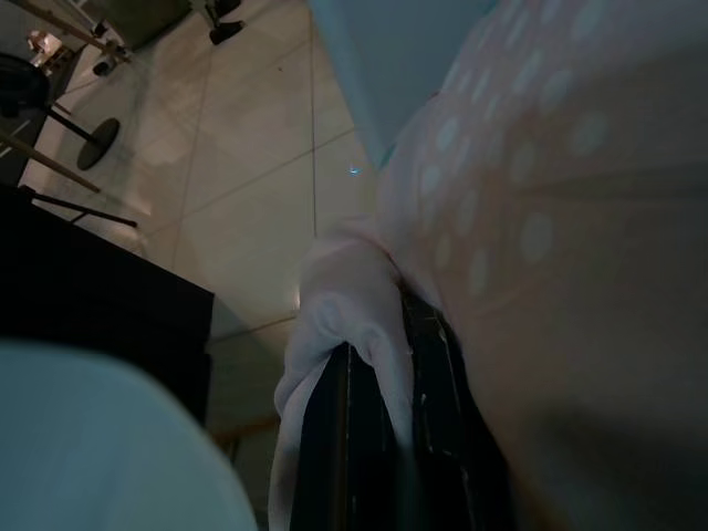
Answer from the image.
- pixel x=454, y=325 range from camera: 8.1 cm
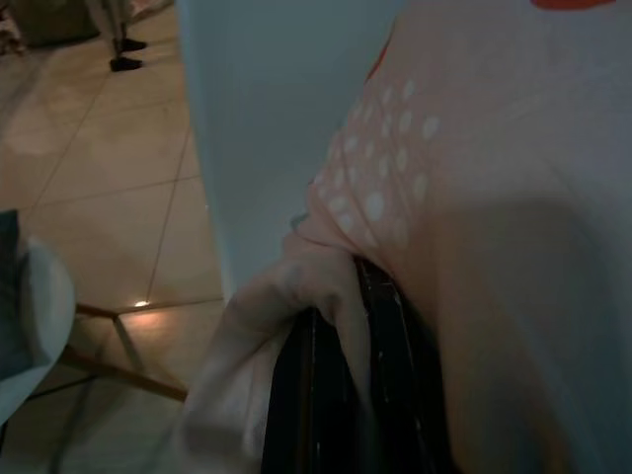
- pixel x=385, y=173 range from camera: 10.7 cm
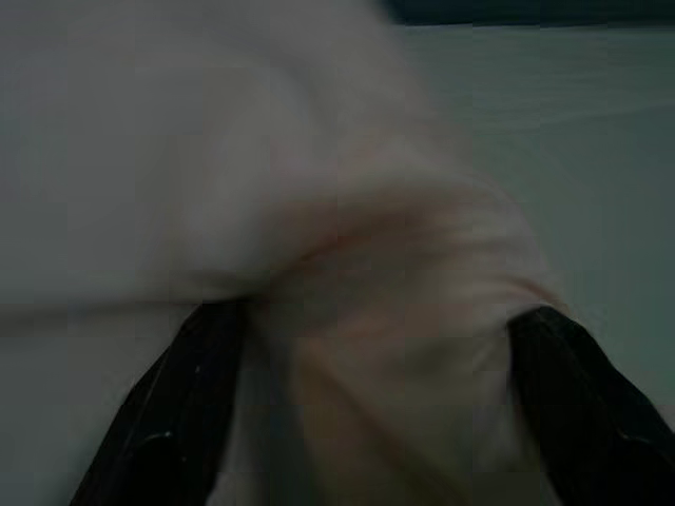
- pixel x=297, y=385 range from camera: 9.6 cm
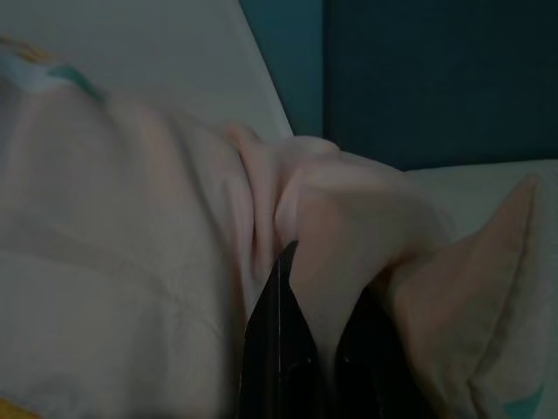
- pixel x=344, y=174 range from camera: 10.4 cm
